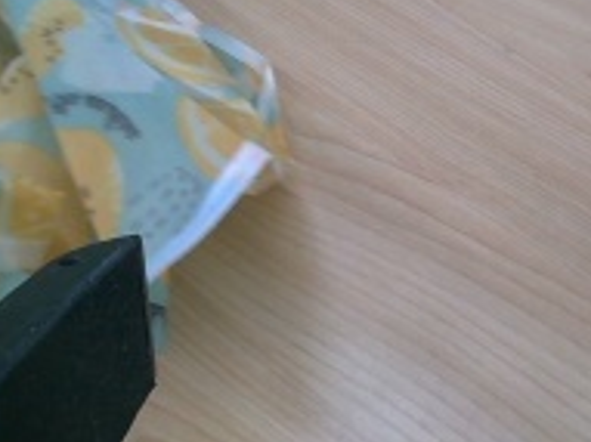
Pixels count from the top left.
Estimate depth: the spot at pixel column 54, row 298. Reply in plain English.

The camera is separated from the spot at pixel column 54, row 298 by 79 mm.

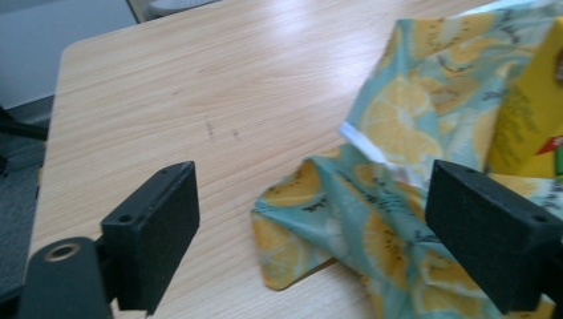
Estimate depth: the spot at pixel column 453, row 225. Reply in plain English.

The camera is separated from the spot at pixel column 453, row 225 by 82 mm.

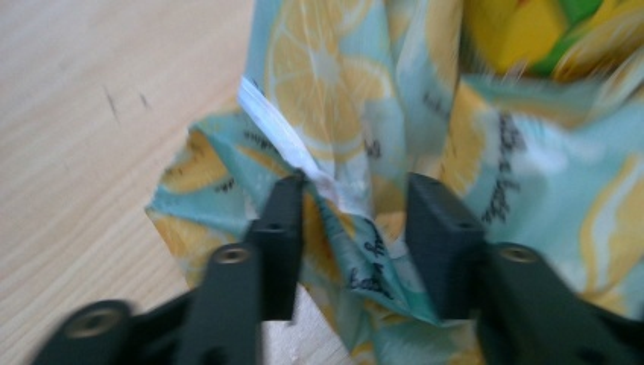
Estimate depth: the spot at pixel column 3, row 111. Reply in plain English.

The camera is separated from the spot at pixel column 3, row 111 by 248 mm.

